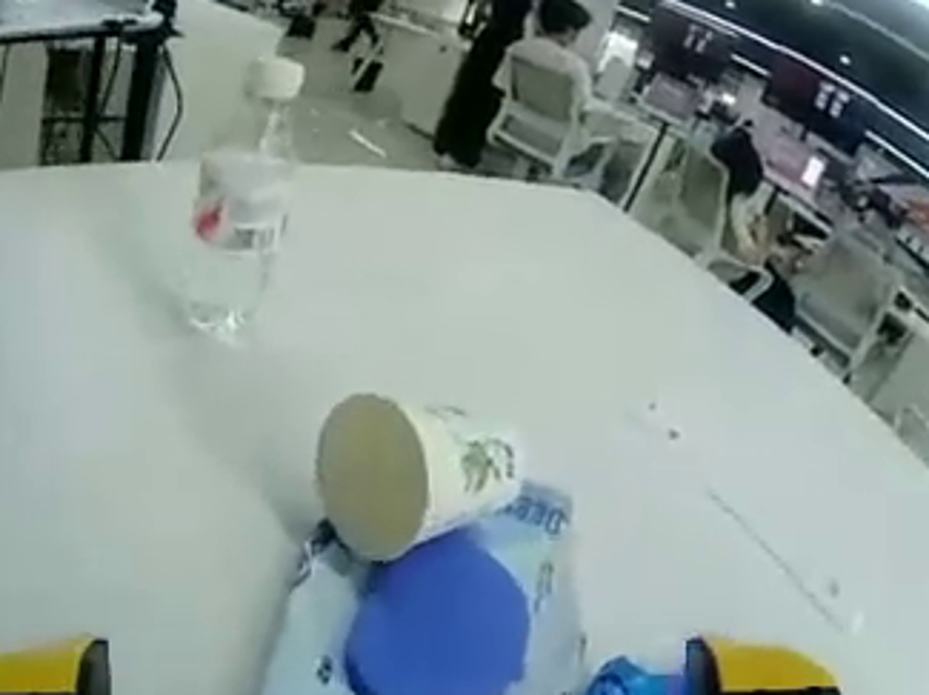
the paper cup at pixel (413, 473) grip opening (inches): 2.1
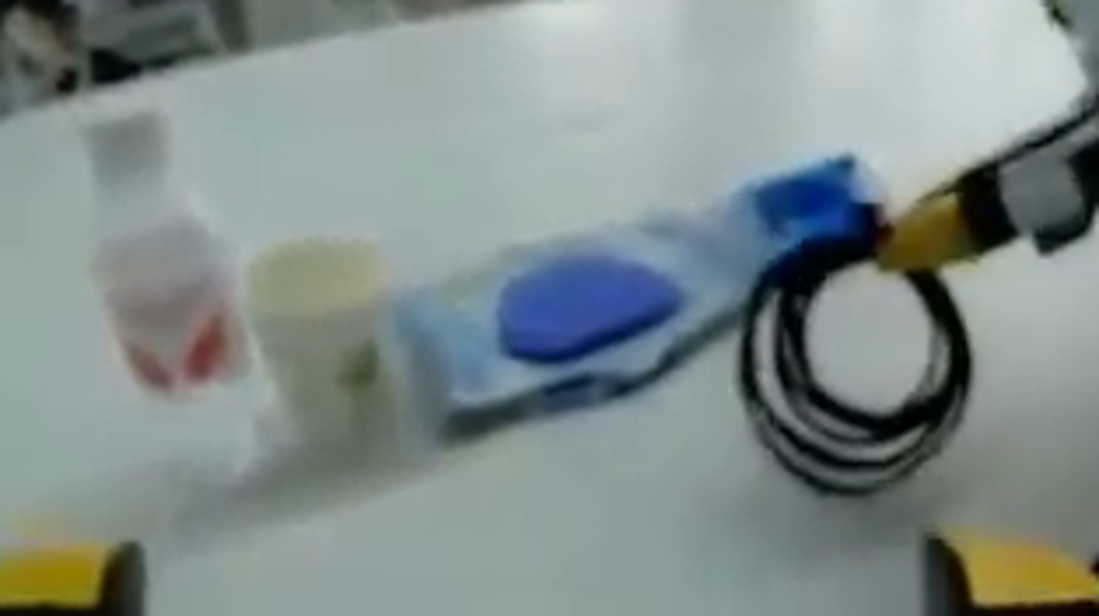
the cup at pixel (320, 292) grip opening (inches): 2.2
